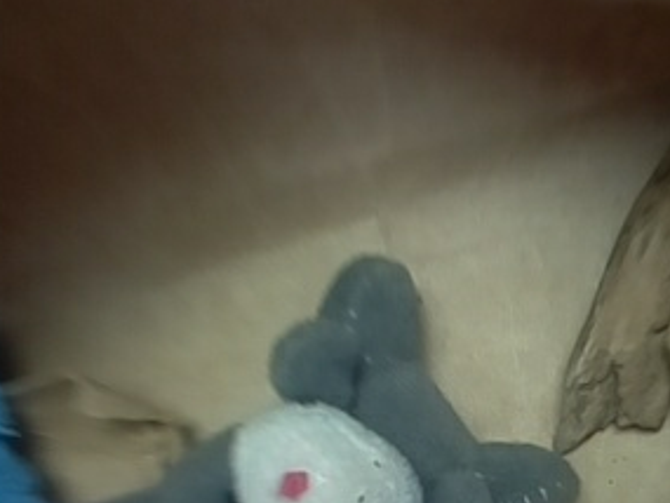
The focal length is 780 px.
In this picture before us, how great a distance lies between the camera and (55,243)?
0.525 feet

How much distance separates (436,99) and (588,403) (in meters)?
0.065

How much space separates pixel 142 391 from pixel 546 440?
3.17 inches

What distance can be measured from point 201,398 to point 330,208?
46mm

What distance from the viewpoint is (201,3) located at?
5.35 inches

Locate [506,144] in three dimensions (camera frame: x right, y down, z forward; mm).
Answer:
(34, -22, 159)

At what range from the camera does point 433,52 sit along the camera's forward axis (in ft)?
0.496

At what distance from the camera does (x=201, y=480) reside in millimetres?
123

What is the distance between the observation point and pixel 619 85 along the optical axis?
0.155 meters

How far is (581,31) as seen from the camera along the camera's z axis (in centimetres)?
15.0

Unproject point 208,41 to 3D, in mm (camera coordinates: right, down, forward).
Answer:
(-21, -36, 142)

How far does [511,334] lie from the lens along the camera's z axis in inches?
6.01

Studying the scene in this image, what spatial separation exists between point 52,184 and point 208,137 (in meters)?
0.030

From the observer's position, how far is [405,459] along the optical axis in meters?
0.128

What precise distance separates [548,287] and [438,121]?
1.56 inches

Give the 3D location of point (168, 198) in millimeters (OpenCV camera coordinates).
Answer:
(-32, -10, 159)

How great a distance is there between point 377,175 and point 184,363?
0.054 meters

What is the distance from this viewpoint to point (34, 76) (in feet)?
0.448
